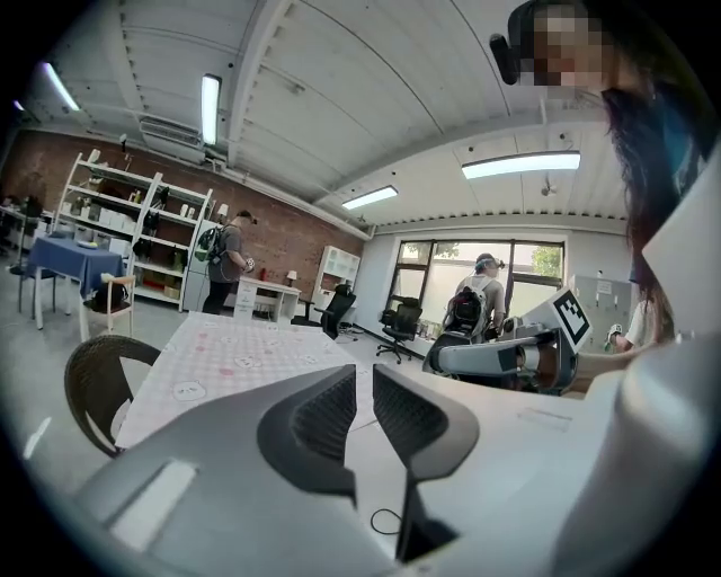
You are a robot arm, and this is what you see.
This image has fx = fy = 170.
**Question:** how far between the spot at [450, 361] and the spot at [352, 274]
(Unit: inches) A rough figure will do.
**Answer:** 174

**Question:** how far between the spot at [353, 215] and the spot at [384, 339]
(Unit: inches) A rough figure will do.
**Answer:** 124

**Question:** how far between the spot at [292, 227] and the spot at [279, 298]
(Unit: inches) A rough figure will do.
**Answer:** 62

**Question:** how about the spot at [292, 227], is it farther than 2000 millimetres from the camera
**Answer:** Yes

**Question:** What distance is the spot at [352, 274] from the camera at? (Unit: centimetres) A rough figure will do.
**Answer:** 452

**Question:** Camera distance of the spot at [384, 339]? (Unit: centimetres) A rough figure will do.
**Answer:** 382

